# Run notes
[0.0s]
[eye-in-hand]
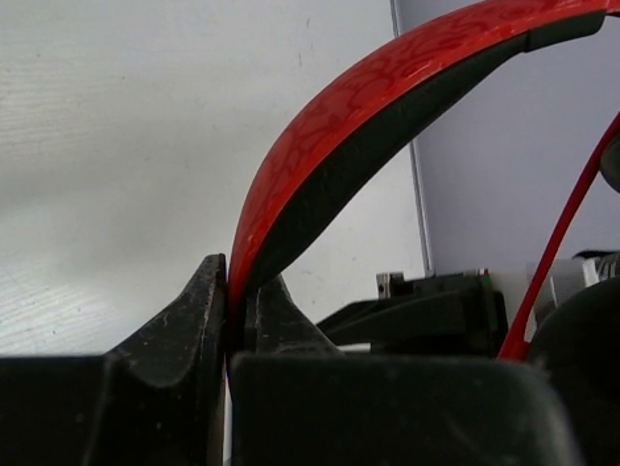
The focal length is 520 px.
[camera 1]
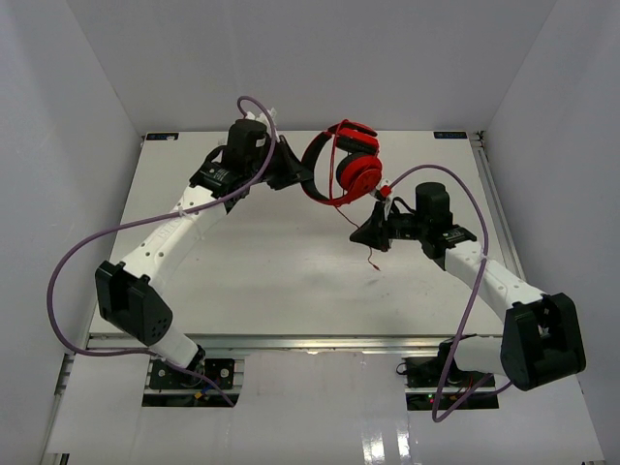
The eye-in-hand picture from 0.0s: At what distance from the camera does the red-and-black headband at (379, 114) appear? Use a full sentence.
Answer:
The estimated depth of the red-and-black headband at (379, 114) from the camera is 9.8 centimetres.
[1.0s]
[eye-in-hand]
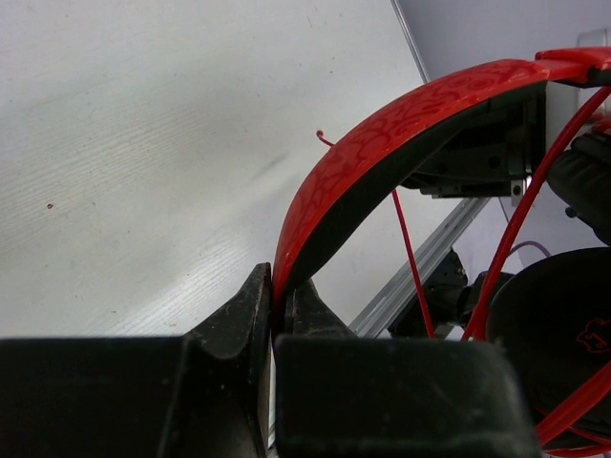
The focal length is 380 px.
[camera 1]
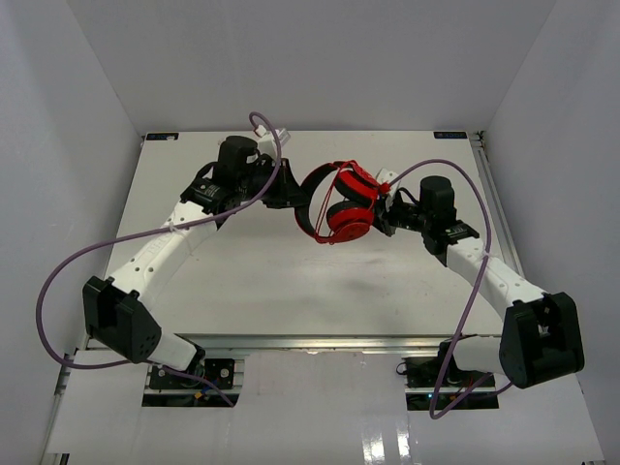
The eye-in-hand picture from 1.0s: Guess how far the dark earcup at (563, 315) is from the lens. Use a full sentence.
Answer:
The dark earcup at (563, 315) appears at a camera distance of 15.5 centimetres.
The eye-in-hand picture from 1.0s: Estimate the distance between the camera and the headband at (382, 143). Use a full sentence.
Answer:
Looking through the camera, the headband at (382, 143) is about 9.8 centimetres away.
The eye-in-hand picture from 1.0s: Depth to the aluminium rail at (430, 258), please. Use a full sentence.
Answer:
The distance from the camera to the aluminium rail at (430, 258) comes out to 60.5 centimetres.
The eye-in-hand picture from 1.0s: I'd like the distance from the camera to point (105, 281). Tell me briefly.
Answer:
The distance from the camera to point (105, 281) is 33.6 centimetres.
